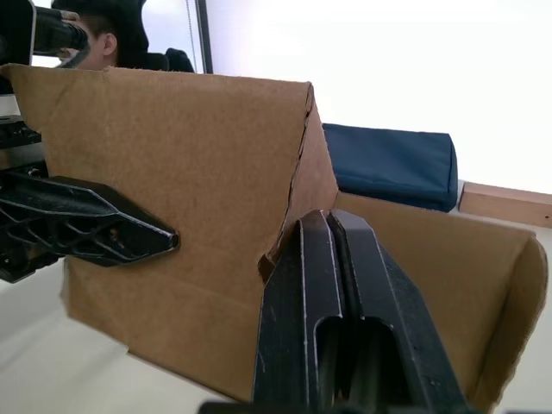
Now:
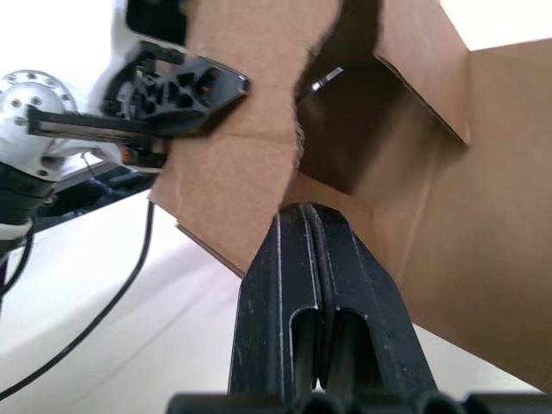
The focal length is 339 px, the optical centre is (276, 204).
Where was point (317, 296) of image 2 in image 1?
on the gripper
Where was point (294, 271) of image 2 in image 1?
on the gripper
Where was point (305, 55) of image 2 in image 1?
moved
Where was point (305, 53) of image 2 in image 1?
moved
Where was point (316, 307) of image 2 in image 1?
on the gripper
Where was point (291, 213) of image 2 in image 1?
on the gripper
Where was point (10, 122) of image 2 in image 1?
out of view
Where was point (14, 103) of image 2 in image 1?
out of view
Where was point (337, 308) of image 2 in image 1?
on the gripper
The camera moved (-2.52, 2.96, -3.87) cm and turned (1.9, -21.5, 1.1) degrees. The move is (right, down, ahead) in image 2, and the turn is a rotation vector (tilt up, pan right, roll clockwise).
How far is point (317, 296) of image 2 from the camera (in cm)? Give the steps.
Match in image 1: it moves with the camera, so can't triangulate
Depth ≈ 6.1 cm
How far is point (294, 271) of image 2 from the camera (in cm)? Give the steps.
Match in image 1: it moves with the camera, so can't triangulate
Depth ≈ 6.5 cm
